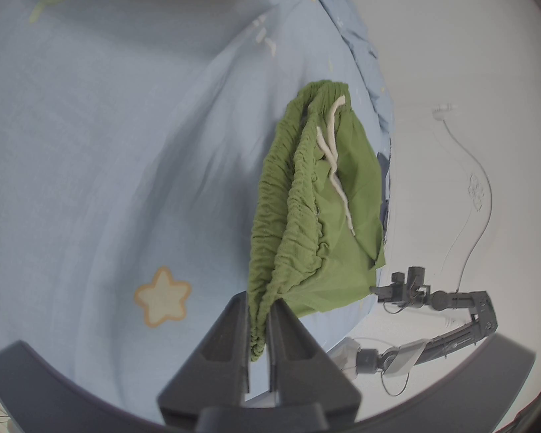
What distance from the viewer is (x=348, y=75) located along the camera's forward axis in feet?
1.151

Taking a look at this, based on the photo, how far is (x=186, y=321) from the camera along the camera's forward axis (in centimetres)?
9.6

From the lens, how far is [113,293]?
6.3cm

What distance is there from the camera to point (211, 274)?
0.362 feet

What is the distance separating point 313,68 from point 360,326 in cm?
89.6

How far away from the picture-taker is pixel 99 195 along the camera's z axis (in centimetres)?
5.8

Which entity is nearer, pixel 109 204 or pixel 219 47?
pixel 109 204

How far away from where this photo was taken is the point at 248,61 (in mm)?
115

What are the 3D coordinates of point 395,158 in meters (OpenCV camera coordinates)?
(0.854, -0.379, 0.995)

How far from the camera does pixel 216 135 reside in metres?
0.105

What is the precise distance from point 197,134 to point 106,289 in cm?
10.2

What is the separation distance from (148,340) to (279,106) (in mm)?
214

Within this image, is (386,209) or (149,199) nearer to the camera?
(149,199)

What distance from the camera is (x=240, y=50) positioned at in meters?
0.107

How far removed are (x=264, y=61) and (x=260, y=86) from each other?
34 mm

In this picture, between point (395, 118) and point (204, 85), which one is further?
point (395, 118)

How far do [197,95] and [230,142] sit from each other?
39mm

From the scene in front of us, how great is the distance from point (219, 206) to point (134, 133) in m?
0.067

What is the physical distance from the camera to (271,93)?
0.460ft

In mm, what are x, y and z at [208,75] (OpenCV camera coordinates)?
(-41, -96, 90)

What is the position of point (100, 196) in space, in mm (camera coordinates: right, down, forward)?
(-80, -8, 58)

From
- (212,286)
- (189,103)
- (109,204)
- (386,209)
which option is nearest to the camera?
(109,204)

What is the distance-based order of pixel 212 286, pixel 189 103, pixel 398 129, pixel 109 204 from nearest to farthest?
pixel 109 204 → pixel 189 103 → pixel 212 286 → pixel 398 129
